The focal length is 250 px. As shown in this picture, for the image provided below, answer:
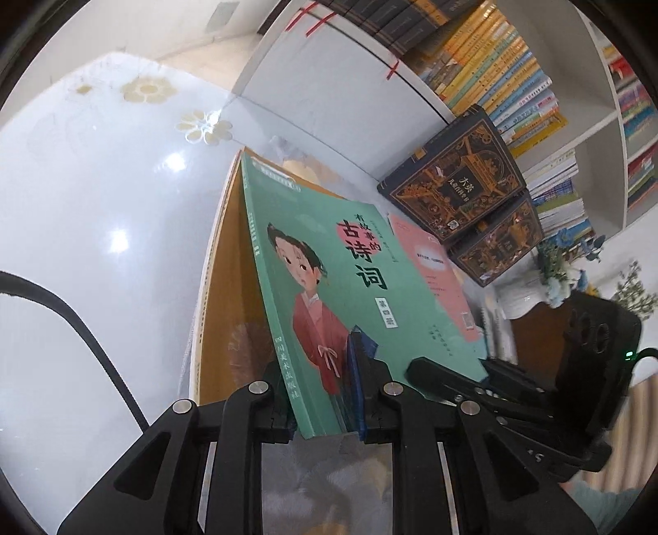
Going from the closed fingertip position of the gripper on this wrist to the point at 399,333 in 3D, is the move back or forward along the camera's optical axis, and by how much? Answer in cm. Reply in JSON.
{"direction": "forward", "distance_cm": 3.8}

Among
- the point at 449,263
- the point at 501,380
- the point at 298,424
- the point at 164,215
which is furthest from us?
the point at 449,263

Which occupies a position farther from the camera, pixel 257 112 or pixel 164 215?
pixel 257 112

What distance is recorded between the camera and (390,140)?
36.0 centimetres

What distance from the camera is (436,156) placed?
13.36 inches

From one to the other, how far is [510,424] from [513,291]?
0.710m

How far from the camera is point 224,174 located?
0.225 m

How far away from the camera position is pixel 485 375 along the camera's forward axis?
15.0 cm

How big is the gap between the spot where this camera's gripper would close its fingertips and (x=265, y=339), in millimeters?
47

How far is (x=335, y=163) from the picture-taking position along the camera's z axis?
366 mm

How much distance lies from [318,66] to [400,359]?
36.5 cm

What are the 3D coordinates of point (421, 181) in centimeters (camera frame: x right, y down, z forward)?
(16.0, -15.6, 38.0)

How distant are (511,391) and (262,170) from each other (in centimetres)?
27.3

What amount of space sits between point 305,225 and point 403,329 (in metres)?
0.105

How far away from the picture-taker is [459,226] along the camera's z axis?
1.487ft

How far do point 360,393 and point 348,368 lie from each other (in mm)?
32

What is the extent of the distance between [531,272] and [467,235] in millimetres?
372

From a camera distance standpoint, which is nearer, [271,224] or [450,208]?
[271,224]

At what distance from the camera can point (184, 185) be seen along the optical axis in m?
0.192

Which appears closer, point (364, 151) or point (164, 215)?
point (164, 215)

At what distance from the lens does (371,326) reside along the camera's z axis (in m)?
0.162

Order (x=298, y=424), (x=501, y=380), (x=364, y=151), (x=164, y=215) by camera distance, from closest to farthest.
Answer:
(x=298, y=424) → (x=501, y=380) → (x=164, y=215) → (x=364, y=151)

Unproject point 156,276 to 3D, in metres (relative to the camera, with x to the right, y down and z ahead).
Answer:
(-0.118, 0.001, 0.149)

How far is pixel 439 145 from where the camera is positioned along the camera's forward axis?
0.326 m

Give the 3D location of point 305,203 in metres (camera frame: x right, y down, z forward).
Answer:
(-0.017, -0.061, 0.212)

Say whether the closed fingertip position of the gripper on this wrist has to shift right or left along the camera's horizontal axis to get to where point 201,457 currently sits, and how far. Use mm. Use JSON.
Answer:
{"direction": "left", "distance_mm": 39}

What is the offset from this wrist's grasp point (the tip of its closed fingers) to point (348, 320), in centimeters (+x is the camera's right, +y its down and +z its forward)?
(1.4, -0.7, 2.2)
